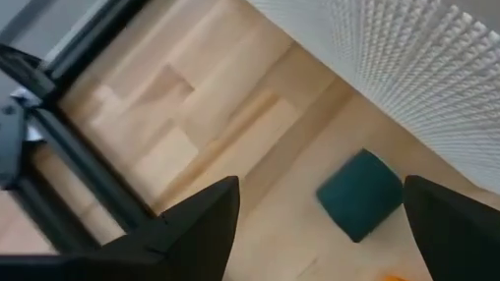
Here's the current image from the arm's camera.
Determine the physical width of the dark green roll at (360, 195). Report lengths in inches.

2

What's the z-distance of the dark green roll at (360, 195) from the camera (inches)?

9

